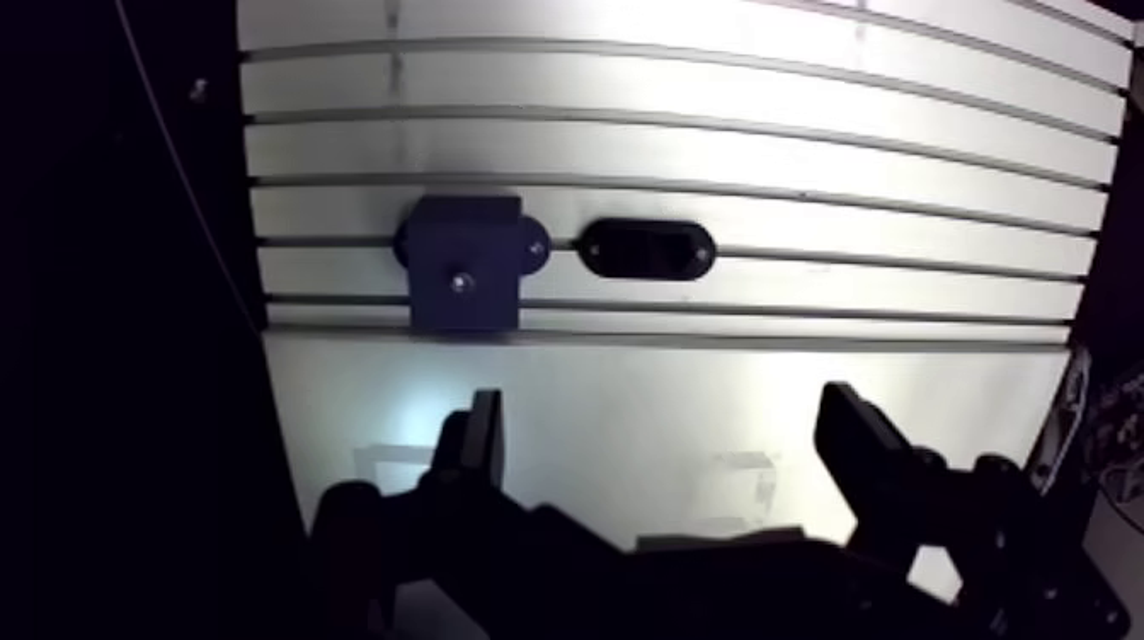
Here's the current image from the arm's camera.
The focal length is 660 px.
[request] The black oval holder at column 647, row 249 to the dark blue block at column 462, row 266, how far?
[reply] ~0.142m.
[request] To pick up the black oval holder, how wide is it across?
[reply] ~0.043m.
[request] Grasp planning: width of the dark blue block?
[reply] ~0.077m.
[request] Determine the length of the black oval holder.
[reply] ~0.110m.
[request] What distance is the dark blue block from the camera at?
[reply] ~0.428m.
